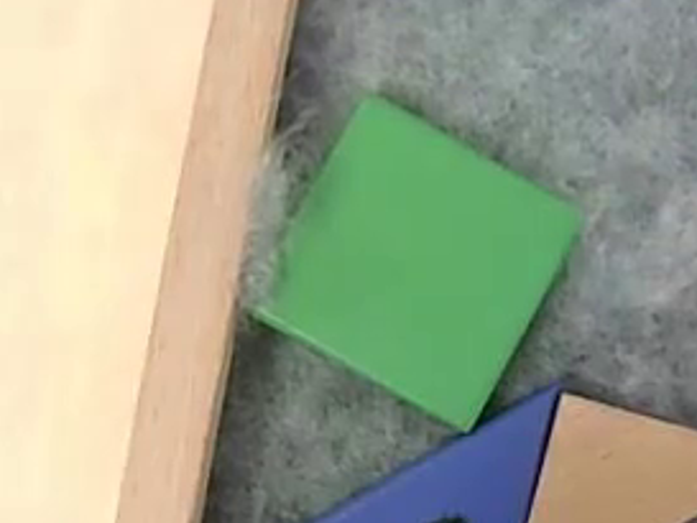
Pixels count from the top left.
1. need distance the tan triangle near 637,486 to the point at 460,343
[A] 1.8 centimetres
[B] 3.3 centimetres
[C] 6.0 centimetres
B
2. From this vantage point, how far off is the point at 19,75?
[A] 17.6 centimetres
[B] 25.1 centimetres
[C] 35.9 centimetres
A
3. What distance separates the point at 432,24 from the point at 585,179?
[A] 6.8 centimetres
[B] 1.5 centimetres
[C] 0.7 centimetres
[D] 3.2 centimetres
D
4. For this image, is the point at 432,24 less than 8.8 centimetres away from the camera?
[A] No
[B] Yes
A
